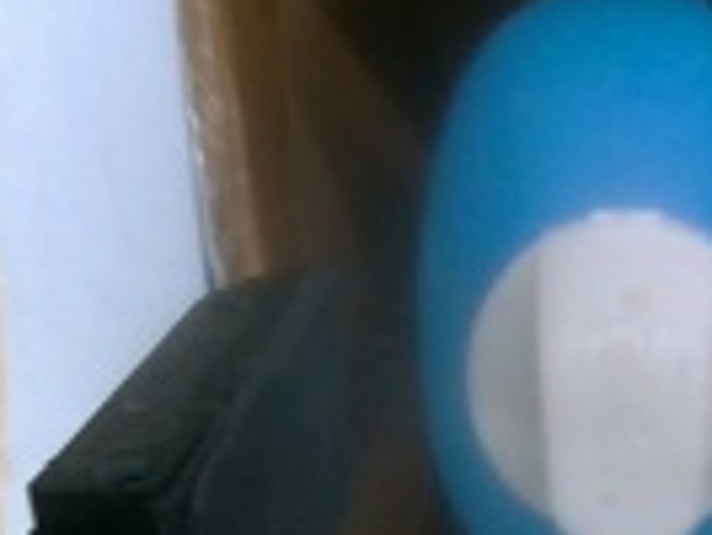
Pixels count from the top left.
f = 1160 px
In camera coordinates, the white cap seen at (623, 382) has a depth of 113 millimetres.
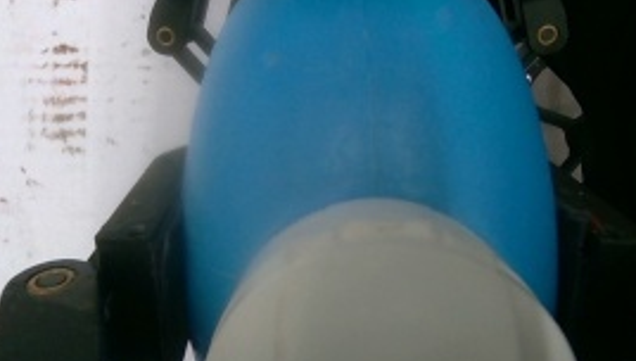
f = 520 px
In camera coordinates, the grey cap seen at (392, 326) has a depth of 53 millimetres.
